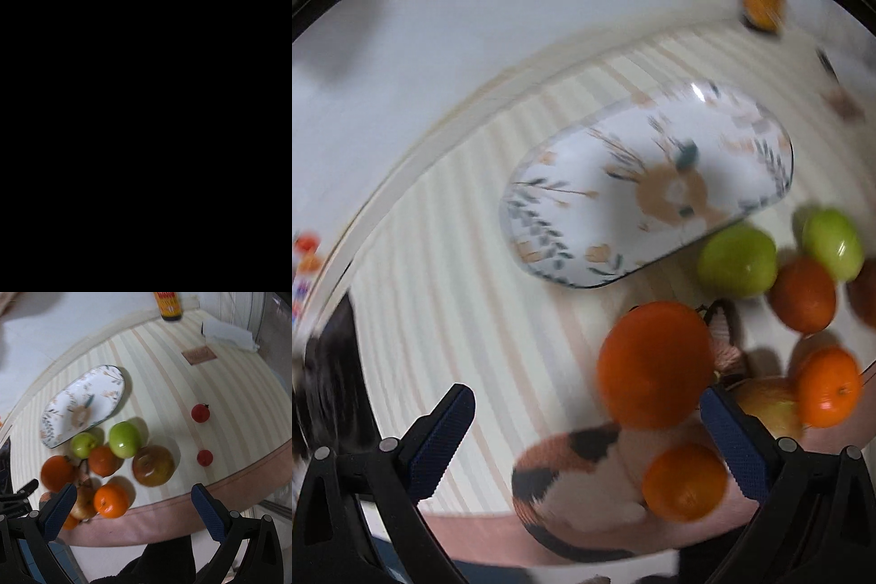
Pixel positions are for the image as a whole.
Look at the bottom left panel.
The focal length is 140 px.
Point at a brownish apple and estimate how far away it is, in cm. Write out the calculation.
Pixel: (153, 465)
Opposite edges: (132, 470), (174, 461)
Apparent size = sqrt((174 - 132)^2 + (470 - 461)^2) = 43 px
Real size: about 6.2 cm
Distance from the camera = focal length * real size / apparent size = 140 * 6.2 / 43 = 20.2 cm
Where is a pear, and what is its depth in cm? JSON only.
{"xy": [84, 503], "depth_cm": 21.9}
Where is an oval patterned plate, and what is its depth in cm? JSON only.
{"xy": [85, 404], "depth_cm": 31.2}
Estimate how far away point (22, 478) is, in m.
0.393
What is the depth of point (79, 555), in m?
1.028
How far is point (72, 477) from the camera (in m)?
0.269
